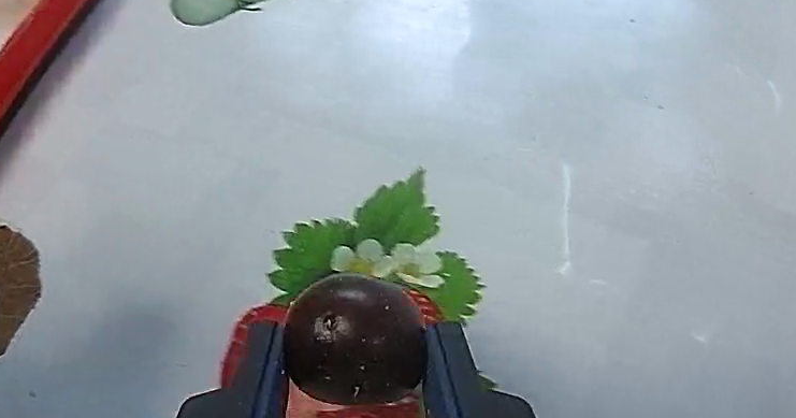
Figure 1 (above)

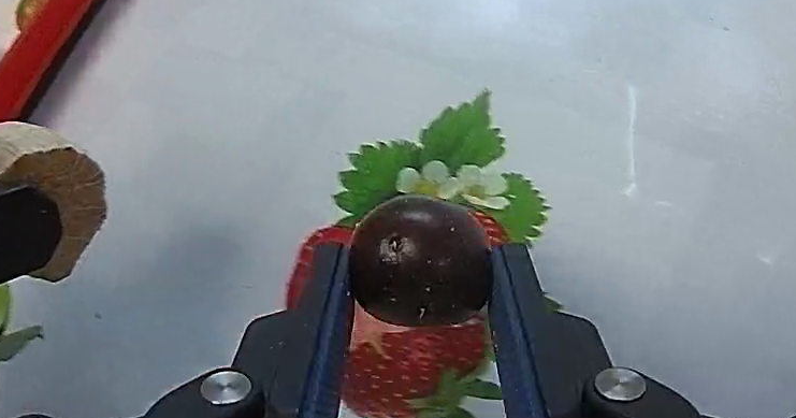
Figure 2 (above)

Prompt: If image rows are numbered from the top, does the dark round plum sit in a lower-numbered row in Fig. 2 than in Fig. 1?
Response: yes

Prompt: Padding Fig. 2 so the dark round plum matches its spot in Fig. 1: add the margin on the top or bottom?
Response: top

